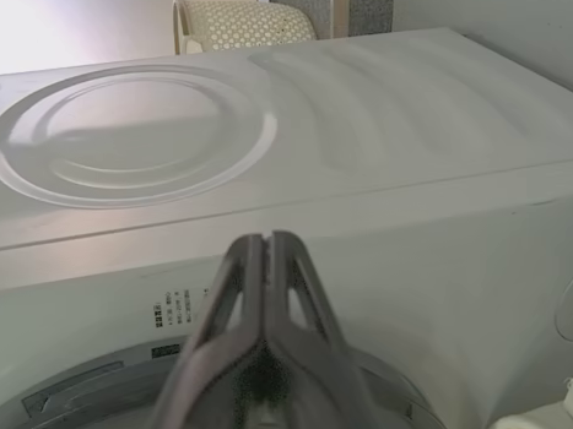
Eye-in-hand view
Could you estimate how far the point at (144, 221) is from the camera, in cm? 43.6 centimetres
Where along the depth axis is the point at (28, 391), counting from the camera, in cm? 42.8 centimetres
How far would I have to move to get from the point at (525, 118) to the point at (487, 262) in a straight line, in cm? 18.6 centimetres
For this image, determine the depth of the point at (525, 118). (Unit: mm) 595 millimetres
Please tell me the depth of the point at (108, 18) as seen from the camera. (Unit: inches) 48.8 inches
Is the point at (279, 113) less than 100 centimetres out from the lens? Yes
